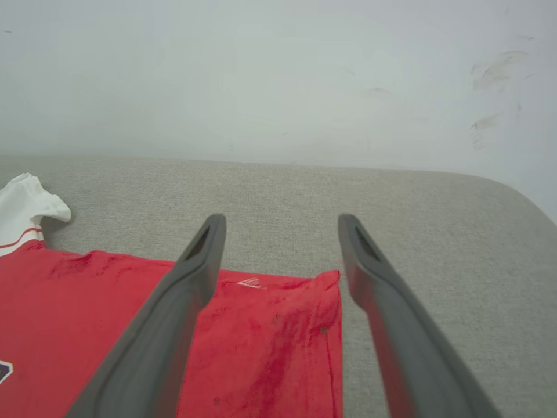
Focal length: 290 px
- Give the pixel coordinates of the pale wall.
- (x=257, y=76)
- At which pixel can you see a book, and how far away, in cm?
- No book in view, so I can't say.
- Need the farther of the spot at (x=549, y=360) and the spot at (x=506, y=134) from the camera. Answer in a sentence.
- I'd go with the spot at (x=506, y=134).
